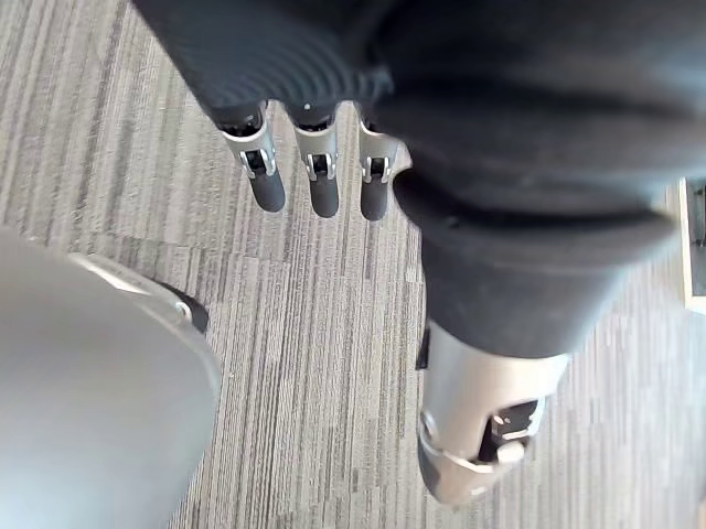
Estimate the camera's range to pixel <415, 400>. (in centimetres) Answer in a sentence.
I'd estimate 83.1 cm.
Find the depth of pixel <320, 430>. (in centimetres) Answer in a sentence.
Pixel <320, 430> sits about 67.0 cm away.
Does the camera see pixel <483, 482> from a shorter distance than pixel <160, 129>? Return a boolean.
true
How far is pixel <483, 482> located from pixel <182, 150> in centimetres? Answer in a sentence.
My estimate is 60.4 cm.
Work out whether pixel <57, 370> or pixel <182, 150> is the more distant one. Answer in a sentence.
Pixel <182, 150> is deeper.
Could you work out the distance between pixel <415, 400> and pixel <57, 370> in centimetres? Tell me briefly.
Best guess: 78.4 cm.
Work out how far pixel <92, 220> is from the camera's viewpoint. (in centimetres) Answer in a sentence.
It's roughly 46.9 cm from the lens.
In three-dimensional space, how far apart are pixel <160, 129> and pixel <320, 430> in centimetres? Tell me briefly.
Close to 60.1 cm.
